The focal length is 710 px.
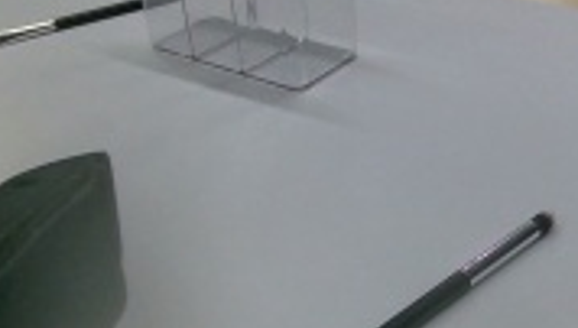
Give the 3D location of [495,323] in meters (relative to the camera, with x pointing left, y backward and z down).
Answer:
(-0.071, -0.237, 0.055)

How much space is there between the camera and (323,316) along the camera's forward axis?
0.251 metres

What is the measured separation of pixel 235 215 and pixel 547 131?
0.507 feet

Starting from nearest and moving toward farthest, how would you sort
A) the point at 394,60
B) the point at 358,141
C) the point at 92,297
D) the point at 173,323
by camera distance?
the point at 92,297
the point at 173,323
the point at 358,141
the point at 394,60

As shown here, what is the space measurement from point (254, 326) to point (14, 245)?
185mm

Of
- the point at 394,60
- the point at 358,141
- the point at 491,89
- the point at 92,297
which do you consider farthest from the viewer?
the point at 394,60

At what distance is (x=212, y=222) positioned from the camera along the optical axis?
30.6cm

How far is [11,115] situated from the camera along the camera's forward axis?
408 mm

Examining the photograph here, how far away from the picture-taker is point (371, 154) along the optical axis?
0.334 metres

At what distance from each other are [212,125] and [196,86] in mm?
49

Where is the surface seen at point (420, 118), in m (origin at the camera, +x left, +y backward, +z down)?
(-0.068, -0.358, -0.023)

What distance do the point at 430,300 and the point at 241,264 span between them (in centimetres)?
7.6

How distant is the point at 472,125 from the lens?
34.6cm

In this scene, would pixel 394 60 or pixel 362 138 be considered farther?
pixel 394 60

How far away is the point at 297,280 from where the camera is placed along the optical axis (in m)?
0.268

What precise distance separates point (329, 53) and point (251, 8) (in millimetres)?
52

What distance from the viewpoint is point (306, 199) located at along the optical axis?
1.019 ft

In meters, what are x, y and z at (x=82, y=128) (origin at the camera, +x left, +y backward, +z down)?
(0.105, -0.388, -0.019)

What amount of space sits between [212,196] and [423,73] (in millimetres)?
150

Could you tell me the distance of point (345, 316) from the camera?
0.250m

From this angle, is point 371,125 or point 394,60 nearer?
point 371,125

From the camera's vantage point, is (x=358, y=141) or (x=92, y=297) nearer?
(x=92, y=297)

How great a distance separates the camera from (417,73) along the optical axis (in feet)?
1.311
